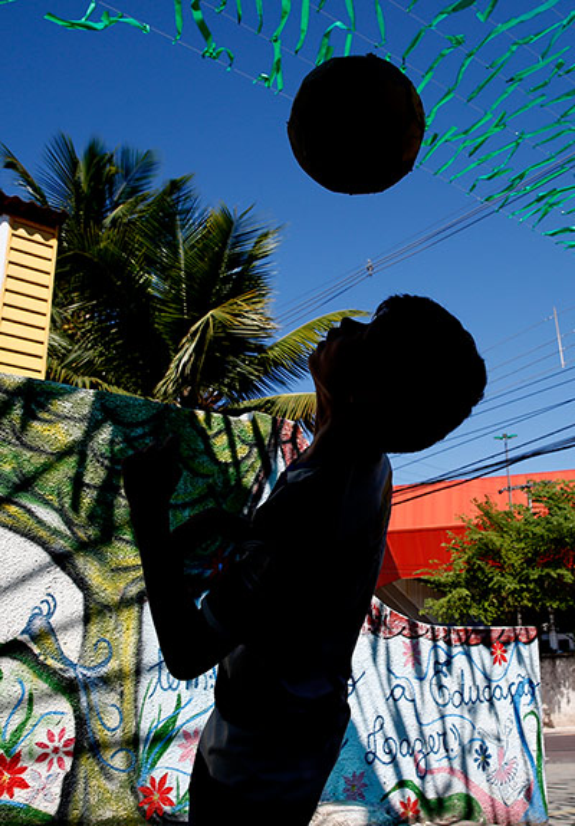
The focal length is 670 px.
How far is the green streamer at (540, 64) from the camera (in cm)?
370.3
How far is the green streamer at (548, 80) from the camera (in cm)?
396.7
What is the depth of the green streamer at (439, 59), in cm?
356.1
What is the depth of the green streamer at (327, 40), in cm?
334.4
